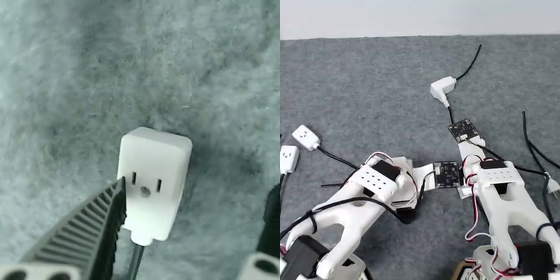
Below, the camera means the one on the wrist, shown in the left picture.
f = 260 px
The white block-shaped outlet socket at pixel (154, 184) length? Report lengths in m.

Roughly 0.060 meters

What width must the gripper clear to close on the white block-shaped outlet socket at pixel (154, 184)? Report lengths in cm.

Roughly 2.8 centimeters

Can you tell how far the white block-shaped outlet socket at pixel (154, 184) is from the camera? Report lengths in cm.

Roughly 12.6 centimeters

